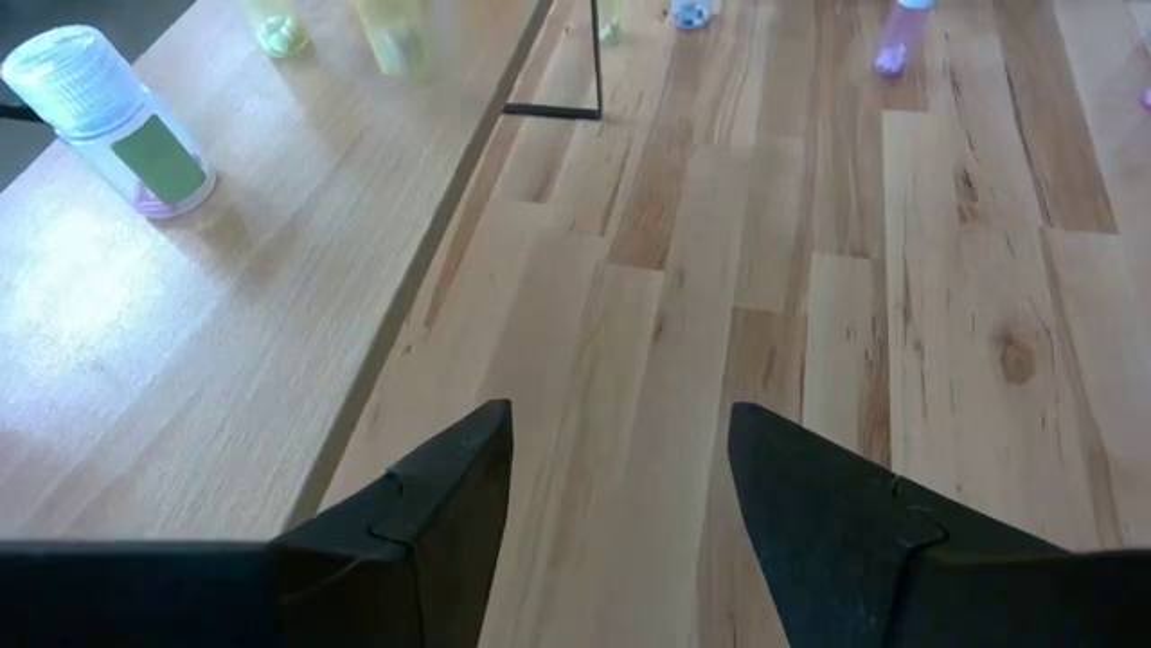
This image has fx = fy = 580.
> Would a small pan to the right move the pink bottle at <892, 62> closer to the edge of the picture?
No.
> Cutting a taut straight cable from the camera to each object, which object, the pink bottle at <892, 62> or the yellowish bottle at <281, 35>, gets the longer cable?
The pink bottle.
> If I tell someone to run a cable straight from the camera to one object, which needs more cable, the yellowish bottle at <281, 35> or the pink bottle at <892, 62>?
The pink bottle.
> When the wrist drifts left in the image from above the yellowish bottle at <281, 35>, is it going away from or toward the pink bottle at <892, 62>?
Away from.
> Sorting the image centre and the yellowish bottle at <281, 35> by x ascending, which comes first, the centre or the object?
The object.
